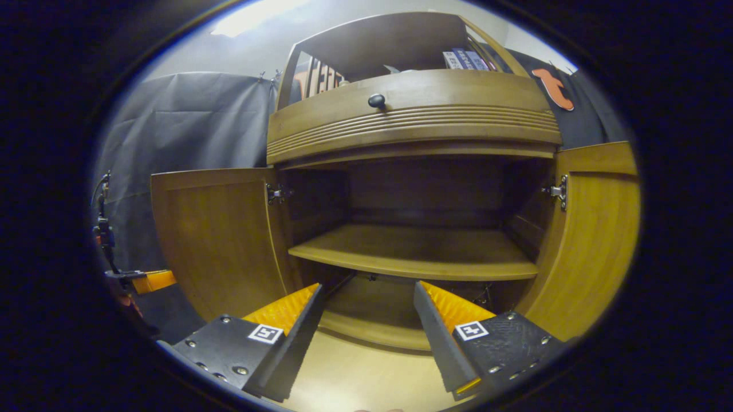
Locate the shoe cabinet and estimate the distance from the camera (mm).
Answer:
[412, 123], 208 mm

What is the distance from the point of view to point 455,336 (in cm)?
6.3

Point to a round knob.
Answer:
[376, 101]

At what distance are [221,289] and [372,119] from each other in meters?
0.47

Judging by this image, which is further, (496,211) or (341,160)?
(496,211)

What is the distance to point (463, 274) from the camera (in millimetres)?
216

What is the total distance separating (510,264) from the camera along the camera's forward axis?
0.21m

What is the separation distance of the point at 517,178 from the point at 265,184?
570 millimetres

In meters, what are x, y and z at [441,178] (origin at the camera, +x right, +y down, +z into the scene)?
(0.219, -0.106, 0.500)

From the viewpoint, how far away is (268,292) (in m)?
0.36

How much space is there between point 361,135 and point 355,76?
2.261ft

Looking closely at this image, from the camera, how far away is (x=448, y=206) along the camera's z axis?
502 millimetres

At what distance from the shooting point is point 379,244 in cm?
38.6

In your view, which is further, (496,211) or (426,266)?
(496,211)

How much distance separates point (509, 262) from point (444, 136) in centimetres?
24.2

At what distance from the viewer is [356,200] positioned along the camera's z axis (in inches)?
24.85

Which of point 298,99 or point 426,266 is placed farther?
point 298,99

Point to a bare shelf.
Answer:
(415, 254)

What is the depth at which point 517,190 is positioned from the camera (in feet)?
1.02

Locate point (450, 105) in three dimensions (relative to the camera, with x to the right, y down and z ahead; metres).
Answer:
(0.108, -0.154, 0.181)
